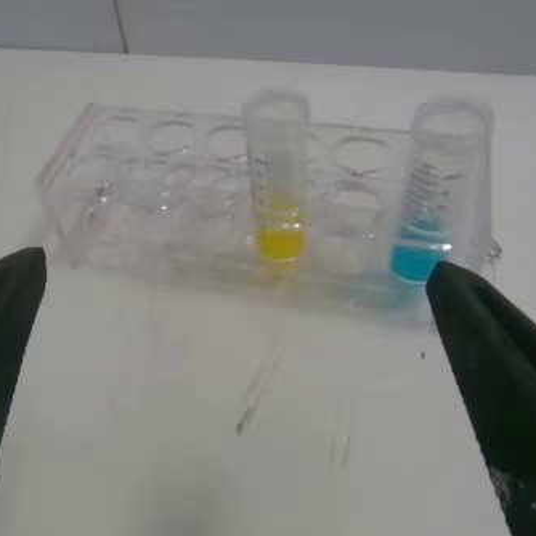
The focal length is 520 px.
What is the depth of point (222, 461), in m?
0.26
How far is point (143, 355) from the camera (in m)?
0.31
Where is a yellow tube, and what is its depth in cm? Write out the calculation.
Position in the image: (278, 177)
Endpoints: (251, 179), (305, 179)
Size in the image = 305 - 251 = 54 px
True size ≈ 2.8 cm
Distance from the camera = focal length * true size / size in the image = 520 * 2.8 / 54 = 27.0 cm
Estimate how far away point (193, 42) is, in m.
0.47
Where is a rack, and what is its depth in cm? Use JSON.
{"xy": [164, 193], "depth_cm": 35.2}
